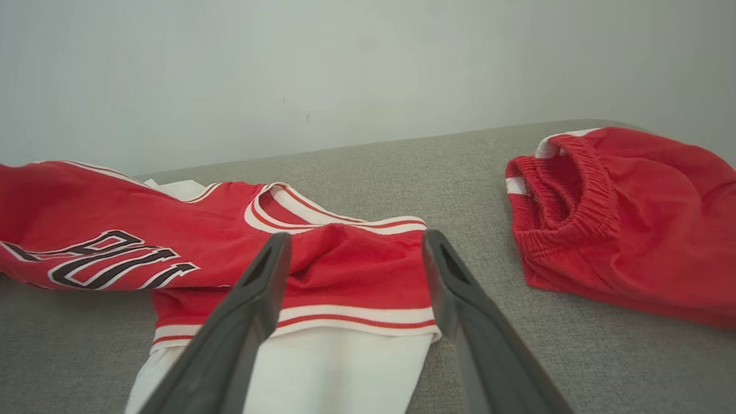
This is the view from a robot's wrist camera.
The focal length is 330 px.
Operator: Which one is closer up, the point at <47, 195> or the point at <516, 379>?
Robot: point at <516, 379>
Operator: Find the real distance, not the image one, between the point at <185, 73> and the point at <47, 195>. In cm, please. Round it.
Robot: 35
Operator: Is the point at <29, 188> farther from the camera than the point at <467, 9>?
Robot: No.
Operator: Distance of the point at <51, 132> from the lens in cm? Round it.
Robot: 56
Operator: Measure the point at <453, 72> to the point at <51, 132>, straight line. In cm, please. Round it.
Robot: 70
